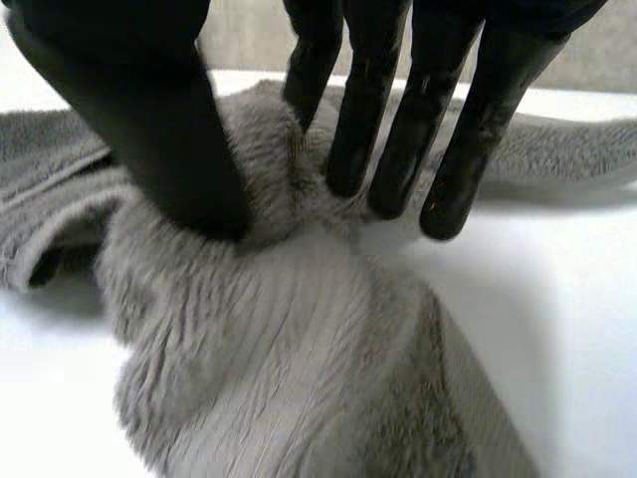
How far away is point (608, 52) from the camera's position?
1.561 feet

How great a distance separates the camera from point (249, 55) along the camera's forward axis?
78.3 cm

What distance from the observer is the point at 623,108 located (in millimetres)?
444

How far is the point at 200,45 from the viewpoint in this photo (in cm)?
84.6

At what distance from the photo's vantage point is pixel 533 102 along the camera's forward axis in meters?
0.479

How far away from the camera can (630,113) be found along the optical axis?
0.429m

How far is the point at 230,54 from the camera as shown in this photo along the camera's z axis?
811 millimetres
